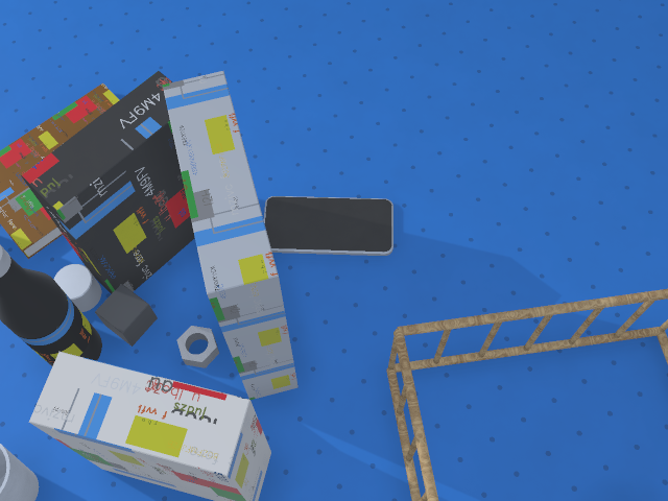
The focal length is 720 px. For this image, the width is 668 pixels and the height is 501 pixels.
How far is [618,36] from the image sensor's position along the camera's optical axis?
0.984m

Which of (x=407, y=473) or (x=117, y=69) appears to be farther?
(x=117, y=69)

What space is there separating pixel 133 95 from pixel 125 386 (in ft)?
0.933

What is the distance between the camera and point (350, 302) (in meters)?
0.812

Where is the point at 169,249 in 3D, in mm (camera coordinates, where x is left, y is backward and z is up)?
(188, -821, 1)

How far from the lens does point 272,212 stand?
2.808 feet

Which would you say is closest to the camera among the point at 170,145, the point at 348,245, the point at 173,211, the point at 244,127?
the point at 170,145

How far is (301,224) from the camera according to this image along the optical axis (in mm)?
848

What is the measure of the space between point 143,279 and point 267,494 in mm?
277

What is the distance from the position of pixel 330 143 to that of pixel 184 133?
356 millimetres

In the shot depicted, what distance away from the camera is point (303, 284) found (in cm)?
82.2

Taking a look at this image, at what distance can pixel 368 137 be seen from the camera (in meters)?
0.914

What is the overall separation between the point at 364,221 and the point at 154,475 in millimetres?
368

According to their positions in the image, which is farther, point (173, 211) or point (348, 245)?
point (348, 245)

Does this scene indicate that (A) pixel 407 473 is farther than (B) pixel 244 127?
No

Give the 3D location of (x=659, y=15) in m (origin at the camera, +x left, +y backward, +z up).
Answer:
(-0.436, -1.000, 0.316)

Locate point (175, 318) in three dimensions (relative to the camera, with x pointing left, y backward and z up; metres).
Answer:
(0.177, -0.804, -0.077)

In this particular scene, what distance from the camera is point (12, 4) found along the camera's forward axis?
1027 millimetres

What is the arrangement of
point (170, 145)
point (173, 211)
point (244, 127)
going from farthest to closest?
point (244, 127), point (173, 211), point (170, 145)

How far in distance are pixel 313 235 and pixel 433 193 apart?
155 mm

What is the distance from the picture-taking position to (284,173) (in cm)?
89.0

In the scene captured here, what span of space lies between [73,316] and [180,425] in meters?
0.217

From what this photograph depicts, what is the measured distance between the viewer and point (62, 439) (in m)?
0.598
